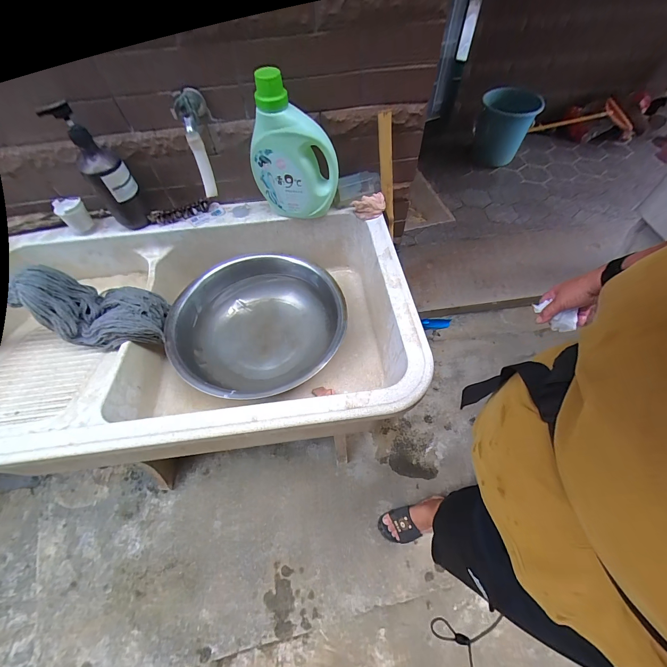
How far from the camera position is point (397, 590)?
3.094ft

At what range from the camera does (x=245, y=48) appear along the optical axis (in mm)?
526

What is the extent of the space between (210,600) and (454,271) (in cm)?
159.2

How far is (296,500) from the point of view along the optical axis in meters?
1.075

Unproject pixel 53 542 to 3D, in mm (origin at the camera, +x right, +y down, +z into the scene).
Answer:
(-939, 701, 1027)

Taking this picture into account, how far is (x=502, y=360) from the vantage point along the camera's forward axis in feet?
4.398

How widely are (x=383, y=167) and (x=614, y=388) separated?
2.322ft

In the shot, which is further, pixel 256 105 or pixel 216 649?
pixel 216 649

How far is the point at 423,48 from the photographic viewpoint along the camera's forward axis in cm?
58.3

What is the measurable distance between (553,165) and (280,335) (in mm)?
2149

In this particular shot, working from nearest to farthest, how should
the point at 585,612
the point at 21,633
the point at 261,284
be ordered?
the point at 585,612, the point at 261,284, the point at 21,633

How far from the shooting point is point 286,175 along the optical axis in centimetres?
66.7

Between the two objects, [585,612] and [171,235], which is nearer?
[585,612]

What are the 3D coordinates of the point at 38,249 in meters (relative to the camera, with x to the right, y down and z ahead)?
(-0.729, -0.207, 0.756)

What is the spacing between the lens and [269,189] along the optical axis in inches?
27.81

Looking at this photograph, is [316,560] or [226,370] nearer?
[226,370]

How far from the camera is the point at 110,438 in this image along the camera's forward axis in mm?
469

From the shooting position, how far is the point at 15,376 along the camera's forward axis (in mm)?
610

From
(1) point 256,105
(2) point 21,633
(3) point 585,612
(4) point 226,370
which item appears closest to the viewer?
(3) point 585,612

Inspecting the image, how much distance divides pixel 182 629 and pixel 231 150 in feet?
4.353

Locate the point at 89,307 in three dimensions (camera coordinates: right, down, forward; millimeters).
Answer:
(-511, -54, 641)

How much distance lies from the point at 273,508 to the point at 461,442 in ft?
2.408

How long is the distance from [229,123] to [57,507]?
136.9cm
